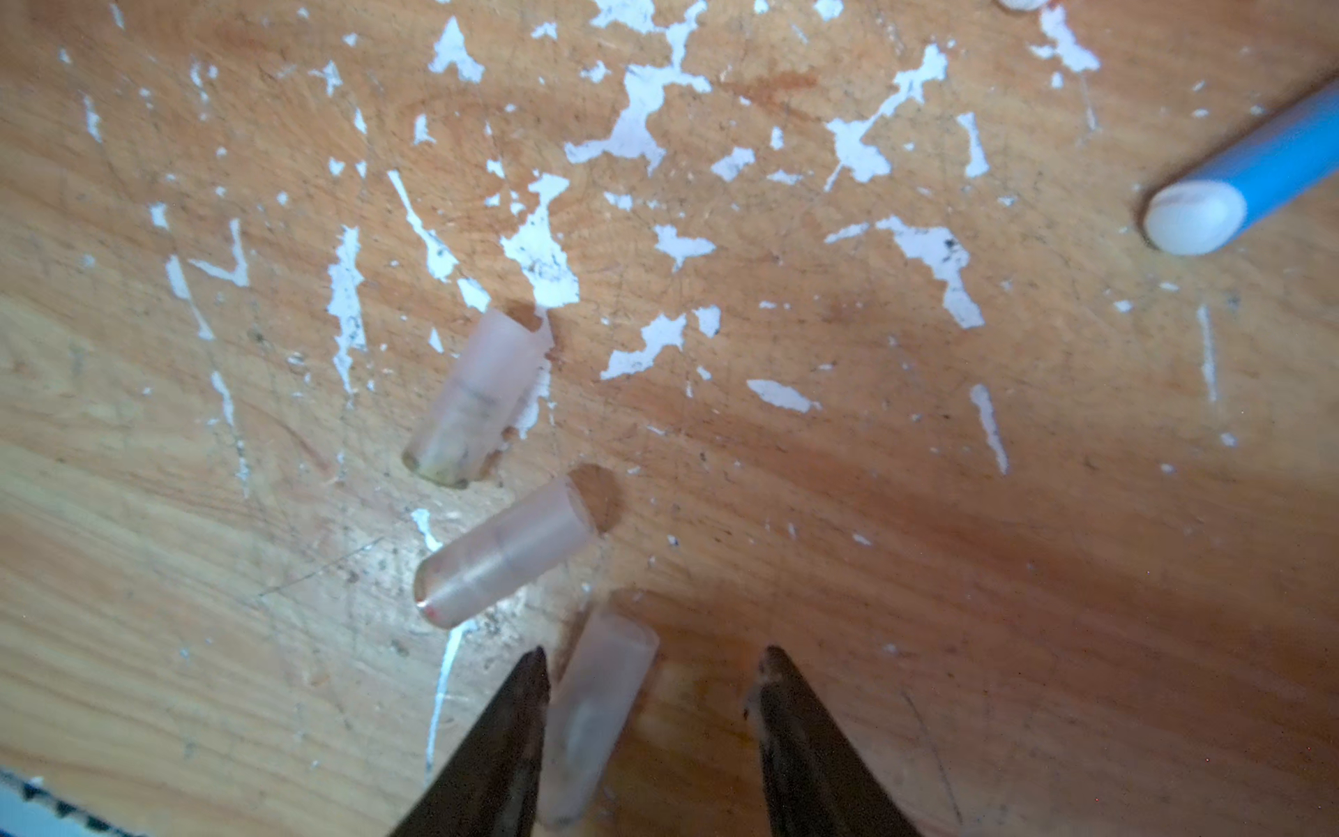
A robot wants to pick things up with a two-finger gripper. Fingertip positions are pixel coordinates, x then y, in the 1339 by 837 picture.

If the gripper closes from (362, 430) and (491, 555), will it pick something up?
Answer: No

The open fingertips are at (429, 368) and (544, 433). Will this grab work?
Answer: Yes

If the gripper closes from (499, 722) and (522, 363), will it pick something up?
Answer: No

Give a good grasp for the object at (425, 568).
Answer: [[379, 607], [653, 484]]

